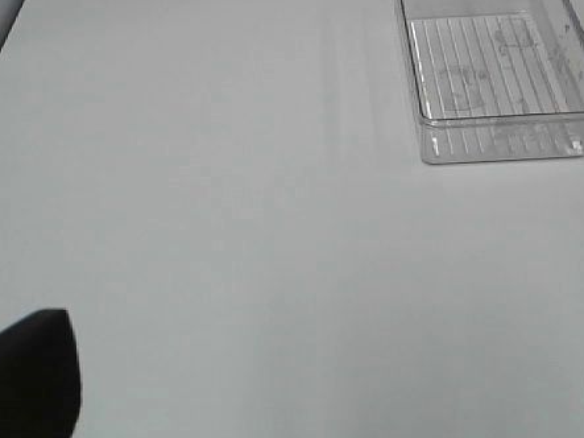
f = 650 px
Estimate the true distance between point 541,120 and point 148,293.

approximately 0.280 metres

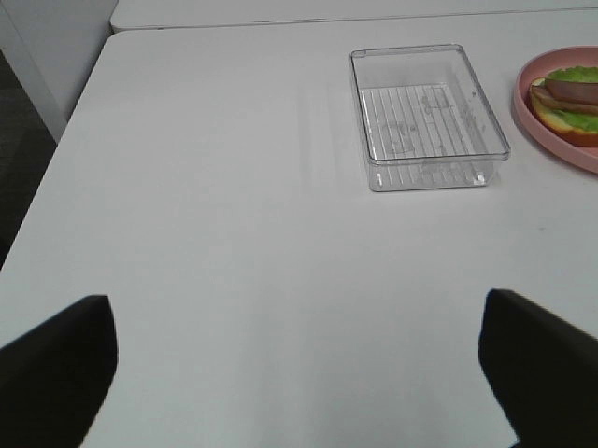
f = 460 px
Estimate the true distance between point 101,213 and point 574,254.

approximately 0.448 metres

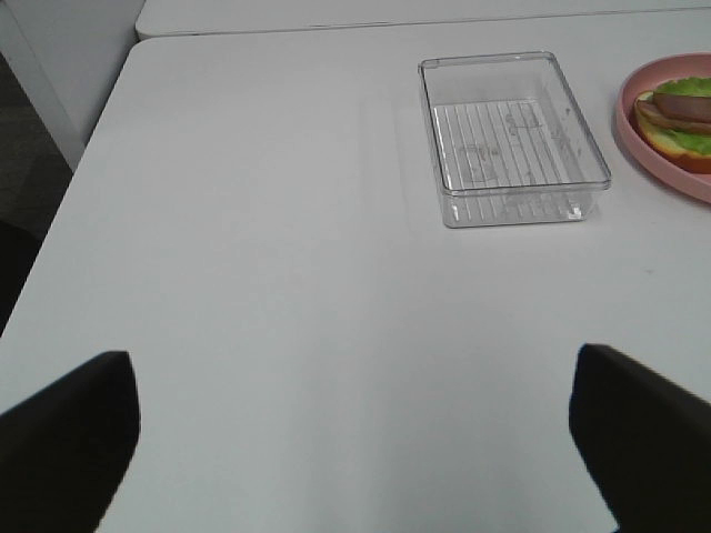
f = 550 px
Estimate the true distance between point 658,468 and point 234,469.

approximately 0.304 metres

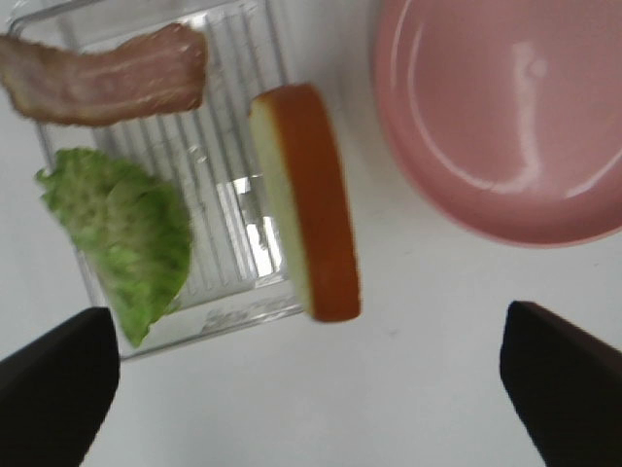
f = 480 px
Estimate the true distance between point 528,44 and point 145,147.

approximately 0.241 metres

